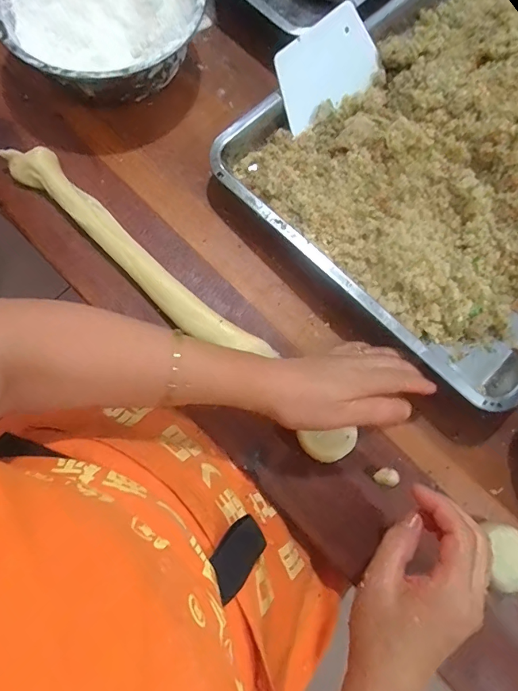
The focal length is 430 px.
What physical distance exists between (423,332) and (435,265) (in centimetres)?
6.9

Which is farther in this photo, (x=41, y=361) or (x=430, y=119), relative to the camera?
(x=430, y=119)

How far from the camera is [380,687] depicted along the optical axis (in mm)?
285

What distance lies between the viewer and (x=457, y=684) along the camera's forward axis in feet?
1.265

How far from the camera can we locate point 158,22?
1.588ft

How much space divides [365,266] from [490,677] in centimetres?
38.2

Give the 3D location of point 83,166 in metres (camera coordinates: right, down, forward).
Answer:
(-0.201, -0.204, 0.468)

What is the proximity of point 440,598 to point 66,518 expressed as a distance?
0.237m

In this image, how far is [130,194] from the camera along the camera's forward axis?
47.2 centimetres

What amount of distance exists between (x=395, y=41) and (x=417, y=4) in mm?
95

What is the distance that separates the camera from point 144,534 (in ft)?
0.791

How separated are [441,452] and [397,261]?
19.4cm

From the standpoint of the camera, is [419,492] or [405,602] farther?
[419,492]

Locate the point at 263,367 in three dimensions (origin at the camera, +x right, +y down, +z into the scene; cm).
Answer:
(0.3, 1.7, 35.1)

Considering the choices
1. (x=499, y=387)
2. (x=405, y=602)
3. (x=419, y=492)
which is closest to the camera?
(x=405, y=602)

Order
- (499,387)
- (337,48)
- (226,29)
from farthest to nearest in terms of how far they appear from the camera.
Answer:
(226,29), (337,48), (499,387)

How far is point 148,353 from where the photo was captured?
12.61 inches

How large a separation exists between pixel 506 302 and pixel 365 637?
0.346 metres

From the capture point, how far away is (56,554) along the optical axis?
17.5 cm

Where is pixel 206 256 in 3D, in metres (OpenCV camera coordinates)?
(-0.059, -0.099, 0.461)

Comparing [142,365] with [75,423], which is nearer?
[142,365]

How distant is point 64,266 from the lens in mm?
431

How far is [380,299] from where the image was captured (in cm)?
44.1
